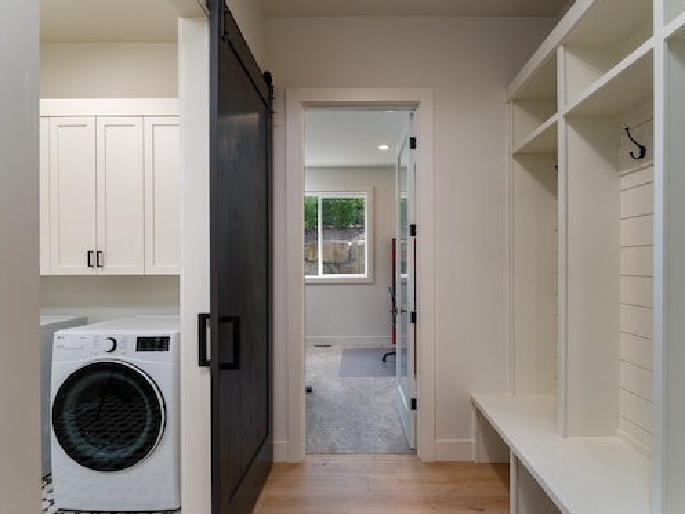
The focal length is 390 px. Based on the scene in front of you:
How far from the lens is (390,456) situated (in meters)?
2.50

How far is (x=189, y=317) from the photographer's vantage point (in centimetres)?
160

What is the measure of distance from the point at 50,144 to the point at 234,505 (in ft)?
7.34

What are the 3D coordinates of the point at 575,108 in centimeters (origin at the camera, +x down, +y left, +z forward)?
(-65, -101, 165)

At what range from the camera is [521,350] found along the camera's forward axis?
93.0 inches

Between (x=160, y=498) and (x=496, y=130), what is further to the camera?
(x=496, y=130)

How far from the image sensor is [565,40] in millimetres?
1708

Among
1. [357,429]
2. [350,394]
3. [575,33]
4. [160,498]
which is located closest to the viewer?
[575,33]

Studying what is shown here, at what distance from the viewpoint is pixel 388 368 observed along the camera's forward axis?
15.5 feet

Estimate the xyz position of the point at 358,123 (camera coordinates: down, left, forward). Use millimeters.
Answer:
(-1403, -178, 4147)

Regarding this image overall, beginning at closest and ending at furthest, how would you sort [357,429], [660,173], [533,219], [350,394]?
[660,173] < [533,219] < [357,429] < [350,394]

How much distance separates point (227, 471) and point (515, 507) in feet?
4.35

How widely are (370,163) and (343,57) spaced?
3413mm

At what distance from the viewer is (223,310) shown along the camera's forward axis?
4.99 ft

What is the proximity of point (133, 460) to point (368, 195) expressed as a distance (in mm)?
4724

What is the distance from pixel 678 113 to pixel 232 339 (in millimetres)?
1685

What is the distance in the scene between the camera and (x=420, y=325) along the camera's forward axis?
2479mm

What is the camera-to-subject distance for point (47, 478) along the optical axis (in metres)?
2.29

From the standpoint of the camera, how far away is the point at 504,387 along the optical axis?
2401mm

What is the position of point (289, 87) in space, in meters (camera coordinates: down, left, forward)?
(-1.07, 0.33, 2.52)

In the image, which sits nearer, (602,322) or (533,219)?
(602,322)

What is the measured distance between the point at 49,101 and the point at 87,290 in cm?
115
